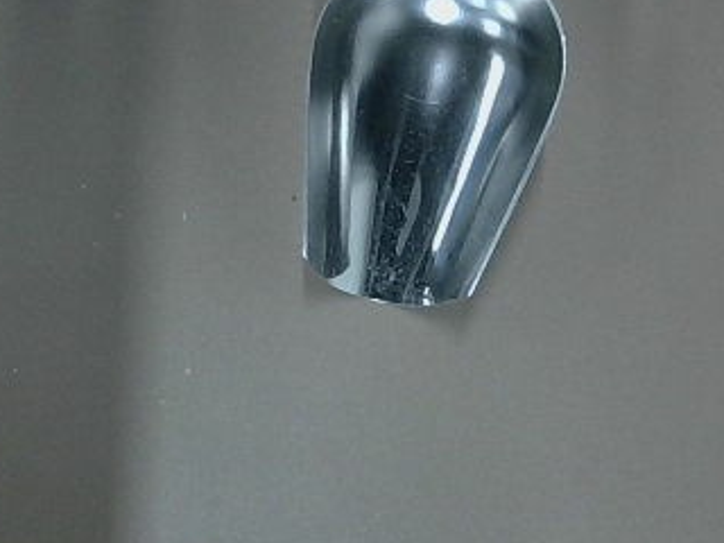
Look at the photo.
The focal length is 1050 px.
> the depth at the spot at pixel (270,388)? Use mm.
441 millimetres.
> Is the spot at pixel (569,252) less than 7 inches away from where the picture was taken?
No.
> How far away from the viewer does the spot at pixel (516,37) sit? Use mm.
402 millimetres.
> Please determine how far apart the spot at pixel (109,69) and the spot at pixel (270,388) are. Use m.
0.149 metres.
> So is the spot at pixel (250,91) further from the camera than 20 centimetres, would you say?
Yes.
